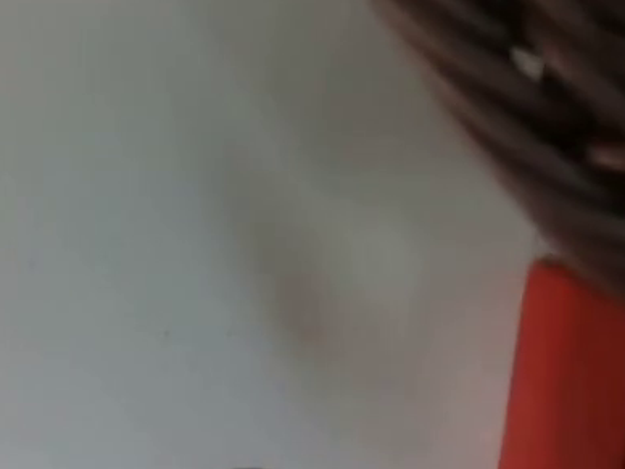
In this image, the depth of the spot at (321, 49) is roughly 16 centimeters.
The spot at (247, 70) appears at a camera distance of 16 centimeters.
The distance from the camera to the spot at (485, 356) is 16 centimeters.
